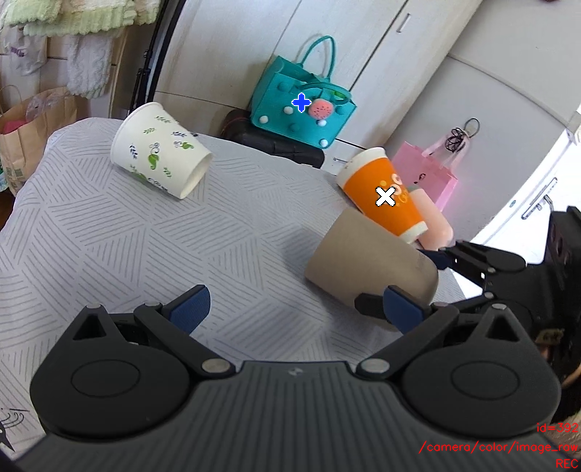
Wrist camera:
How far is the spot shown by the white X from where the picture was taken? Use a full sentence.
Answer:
The camera is separated from the spot shown by the white X by 34.2 centimeters.
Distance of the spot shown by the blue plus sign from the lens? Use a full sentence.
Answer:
From the viewpoint of this photo, the spot shown by the blue plus sign is 74.0 centimeters away.
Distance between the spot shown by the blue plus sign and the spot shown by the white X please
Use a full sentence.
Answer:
The 3D distance between the spot shown by the blue plus sign and the spot shown by the white X comes to 52.1 centimeters.
